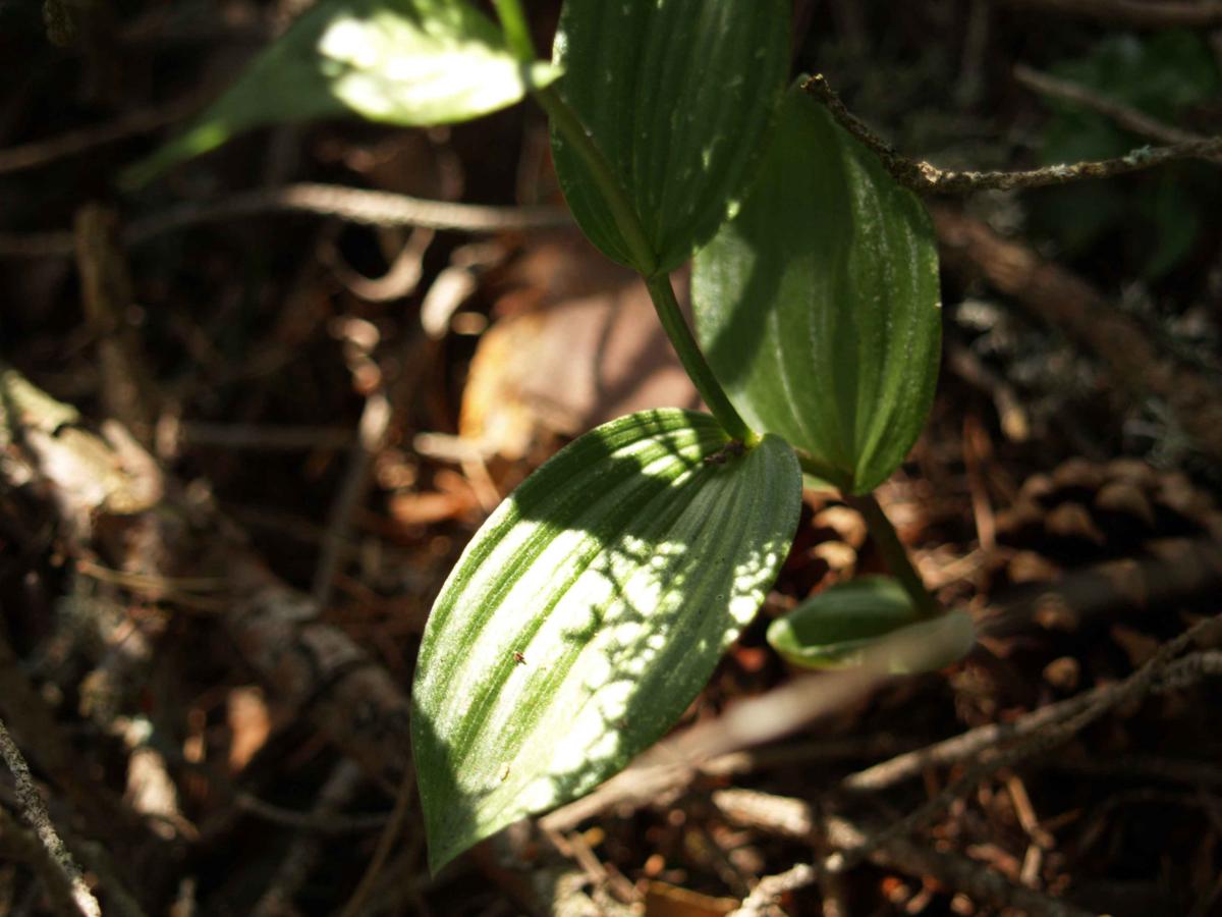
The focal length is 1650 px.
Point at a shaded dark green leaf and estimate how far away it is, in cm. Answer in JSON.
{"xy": [825, 302], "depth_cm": 26.9}
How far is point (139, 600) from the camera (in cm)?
33.3
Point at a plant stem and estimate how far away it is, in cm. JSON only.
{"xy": [696, 360], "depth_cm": 25.5}
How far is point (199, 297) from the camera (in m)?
0.442
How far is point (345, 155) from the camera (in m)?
0.454
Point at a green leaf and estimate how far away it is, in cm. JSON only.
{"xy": [592, 615], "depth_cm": 23.6}
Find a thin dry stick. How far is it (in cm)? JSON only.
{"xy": [350, 212], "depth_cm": 41.1}
